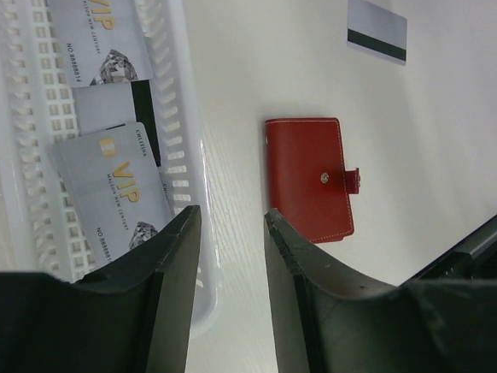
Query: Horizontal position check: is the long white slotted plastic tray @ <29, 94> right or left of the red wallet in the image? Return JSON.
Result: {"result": "left"}
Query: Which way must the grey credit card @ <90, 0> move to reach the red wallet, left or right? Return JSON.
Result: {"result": "right"}
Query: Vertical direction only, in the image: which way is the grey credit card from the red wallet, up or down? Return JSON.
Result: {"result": "up"}
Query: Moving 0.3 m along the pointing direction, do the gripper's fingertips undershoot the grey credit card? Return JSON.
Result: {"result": false}
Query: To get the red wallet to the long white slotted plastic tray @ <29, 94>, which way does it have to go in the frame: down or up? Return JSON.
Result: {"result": "up"}
